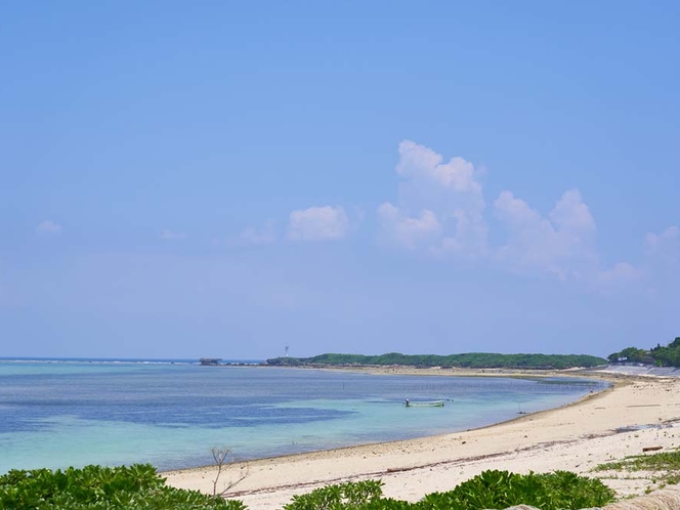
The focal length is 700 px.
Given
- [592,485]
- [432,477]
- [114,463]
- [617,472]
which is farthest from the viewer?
[114,463]

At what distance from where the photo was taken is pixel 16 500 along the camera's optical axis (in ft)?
23.3

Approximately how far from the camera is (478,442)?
34.7 m

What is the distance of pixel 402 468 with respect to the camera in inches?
1021

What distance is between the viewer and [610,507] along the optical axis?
19.9 feet

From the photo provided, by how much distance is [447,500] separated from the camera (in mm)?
7567

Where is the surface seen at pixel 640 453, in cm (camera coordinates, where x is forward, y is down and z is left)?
(2060, 583, -883)

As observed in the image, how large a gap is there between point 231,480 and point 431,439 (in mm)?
16445

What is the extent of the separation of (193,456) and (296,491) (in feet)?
46.5

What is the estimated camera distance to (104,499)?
739cm

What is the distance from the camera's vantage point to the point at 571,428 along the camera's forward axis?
39.7 m

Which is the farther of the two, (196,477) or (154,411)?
(154,411)

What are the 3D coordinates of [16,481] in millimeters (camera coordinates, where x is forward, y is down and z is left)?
(8619, 2809, 4001)

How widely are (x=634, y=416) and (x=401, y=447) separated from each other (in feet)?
60.6

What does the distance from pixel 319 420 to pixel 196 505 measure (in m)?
44.1

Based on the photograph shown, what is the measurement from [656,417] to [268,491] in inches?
1179

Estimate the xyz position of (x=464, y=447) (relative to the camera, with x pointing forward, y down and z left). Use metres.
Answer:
(33.23, 9.13, -5.91)

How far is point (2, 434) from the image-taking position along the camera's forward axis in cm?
4182

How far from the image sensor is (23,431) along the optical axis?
143 feet

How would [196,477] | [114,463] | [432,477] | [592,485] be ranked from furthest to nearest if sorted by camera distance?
[114,463], [196,477], [432,477], [592,485]

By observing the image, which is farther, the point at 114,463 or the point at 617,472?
the point at 114,463

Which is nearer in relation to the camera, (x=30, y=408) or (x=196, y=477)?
(x=196, y=477)

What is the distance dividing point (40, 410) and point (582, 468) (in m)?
53.3
